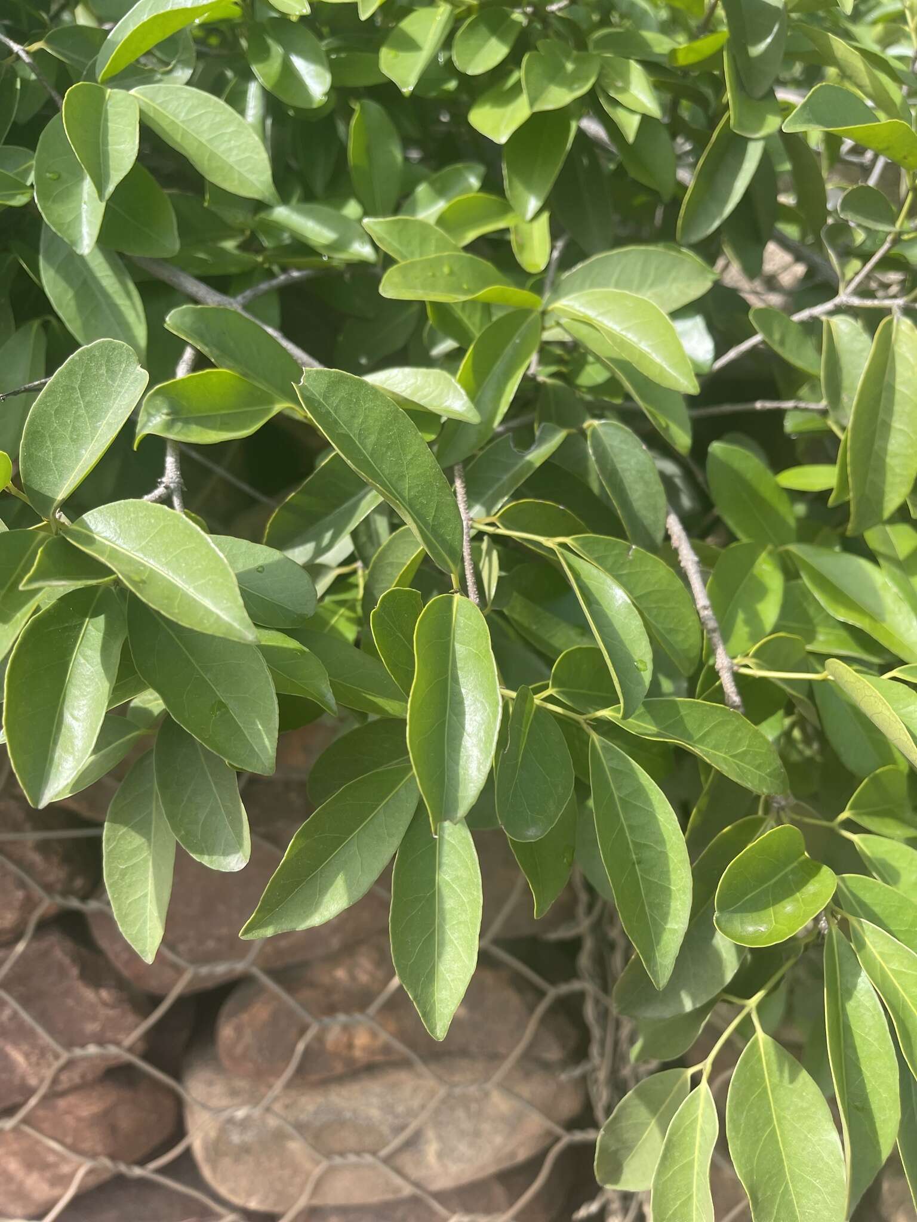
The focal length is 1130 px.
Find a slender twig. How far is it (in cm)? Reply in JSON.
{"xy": [704, 607], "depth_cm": 34.3}
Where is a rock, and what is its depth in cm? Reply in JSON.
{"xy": [371, 1128], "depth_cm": 55.0}
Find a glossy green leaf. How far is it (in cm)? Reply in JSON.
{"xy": [641, 855], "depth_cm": 30.4}
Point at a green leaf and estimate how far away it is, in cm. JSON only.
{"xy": [858, 1064], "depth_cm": 30.9}
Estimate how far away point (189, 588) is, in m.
0.246
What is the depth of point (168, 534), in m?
0.253
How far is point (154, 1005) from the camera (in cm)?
54.5
